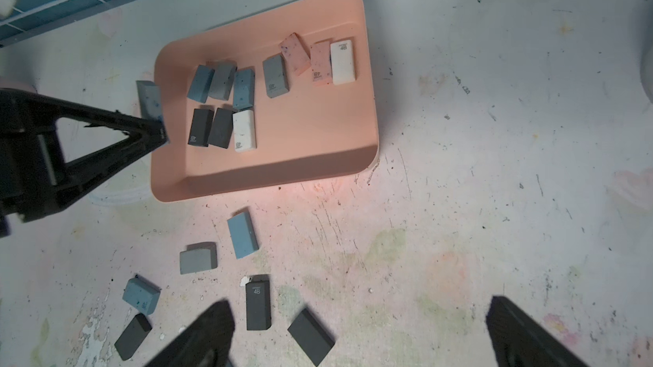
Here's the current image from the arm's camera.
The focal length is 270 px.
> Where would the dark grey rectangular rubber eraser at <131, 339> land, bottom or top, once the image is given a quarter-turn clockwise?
top
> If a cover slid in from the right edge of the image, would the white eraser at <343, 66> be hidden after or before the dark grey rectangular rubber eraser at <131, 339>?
before
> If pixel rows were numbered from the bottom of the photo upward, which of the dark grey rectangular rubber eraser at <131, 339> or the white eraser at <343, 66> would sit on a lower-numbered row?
the dark grey rectangular rubber eraser
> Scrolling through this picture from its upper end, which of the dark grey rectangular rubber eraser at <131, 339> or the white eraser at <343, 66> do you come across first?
the white eraser
